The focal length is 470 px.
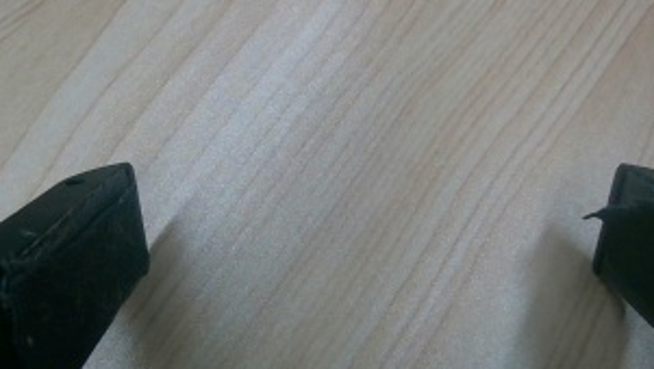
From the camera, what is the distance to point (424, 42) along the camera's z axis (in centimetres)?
11.8

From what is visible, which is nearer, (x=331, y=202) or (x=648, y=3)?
(x=331, y=202)

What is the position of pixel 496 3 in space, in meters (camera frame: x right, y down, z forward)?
(0.044, -0.047, 0.123)

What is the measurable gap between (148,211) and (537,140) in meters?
0.088

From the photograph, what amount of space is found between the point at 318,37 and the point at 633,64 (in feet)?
0.257

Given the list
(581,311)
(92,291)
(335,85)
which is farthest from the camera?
(335,85)

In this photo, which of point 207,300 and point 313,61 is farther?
point 313,61

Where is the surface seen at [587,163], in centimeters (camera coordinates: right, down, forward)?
(5.9, -0.5, 10.5)

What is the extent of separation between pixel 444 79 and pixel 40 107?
0.096 metres

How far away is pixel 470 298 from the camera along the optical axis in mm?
93

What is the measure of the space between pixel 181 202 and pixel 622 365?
0.094 m

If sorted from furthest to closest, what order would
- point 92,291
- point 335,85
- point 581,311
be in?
point 335,85
point 581,311
point 92,291

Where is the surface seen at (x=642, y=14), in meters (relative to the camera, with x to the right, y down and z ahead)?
(0.082, -0.045, 0.121)

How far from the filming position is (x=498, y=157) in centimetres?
10.5

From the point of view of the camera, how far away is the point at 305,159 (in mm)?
105

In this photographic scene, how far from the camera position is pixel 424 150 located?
0.106 m

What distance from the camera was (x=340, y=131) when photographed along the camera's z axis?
4.25 inches

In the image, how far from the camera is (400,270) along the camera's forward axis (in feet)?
0.314

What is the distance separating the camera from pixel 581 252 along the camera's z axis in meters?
0.097

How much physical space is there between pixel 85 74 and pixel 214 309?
6.7 centimetres

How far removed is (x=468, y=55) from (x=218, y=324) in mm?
85

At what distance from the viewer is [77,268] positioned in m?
0.067

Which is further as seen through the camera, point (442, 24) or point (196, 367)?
point (442, 24)
